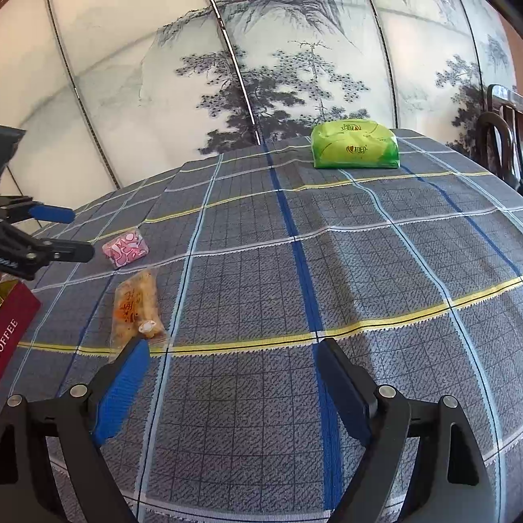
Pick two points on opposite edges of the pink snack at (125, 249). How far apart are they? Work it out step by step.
Physical span ≈ 3.5 cm
Opposite edges: (117, 236), (133, 262)
Apparent span = √((133 − 117)² + (262 − 236)²) = 31 px
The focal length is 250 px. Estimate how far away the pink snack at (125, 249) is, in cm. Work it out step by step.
Depth = focal length × physical span / apparent span = 250 × 3.5 / 31 = 28.2 cm
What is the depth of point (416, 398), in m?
0.094
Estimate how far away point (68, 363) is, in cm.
18.4
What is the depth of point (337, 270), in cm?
18.0
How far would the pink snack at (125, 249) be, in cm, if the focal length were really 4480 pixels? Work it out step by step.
Depth = focal length × physical span / apparent span = 4480 × 3.5 / 31 = 505.8 cm
